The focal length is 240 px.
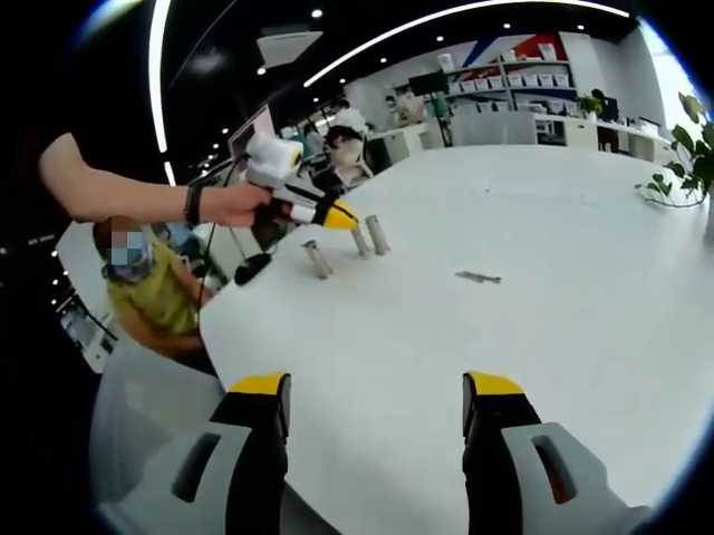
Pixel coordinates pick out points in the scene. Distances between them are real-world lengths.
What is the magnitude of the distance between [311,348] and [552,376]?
25.9 cm

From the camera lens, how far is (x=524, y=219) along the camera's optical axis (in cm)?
32.9

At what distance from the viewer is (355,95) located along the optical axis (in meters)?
4.31

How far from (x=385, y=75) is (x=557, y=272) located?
19.702 ft

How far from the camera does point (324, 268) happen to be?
38.2cm

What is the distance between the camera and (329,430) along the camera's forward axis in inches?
6.92

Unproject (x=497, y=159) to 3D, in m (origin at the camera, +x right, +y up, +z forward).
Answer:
(0.425, 0.373, 0.640)

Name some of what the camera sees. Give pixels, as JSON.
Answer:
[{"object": "person", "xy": [156, 292]}]

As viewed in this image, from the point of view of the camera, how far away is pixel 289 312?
1.131ft

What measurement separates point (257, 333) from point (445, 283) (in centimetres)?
28.4

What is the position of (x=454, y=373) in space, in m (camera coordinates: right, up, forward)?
(0.075, -0.090, 0.185)

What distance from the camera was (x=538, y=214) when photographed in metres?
0.33

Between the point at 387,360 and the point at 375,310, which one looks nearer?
the point at 387,360

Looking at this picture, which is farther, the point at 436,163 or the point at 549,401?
the point at 436,163

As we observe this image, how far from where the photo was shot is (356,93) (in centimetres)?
429.6

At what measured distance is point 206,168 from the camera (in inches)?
153.79

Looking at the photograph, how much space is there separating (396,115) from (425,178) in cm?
480.2

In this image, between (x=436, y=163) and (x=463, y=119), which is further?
(x=463, y=119)
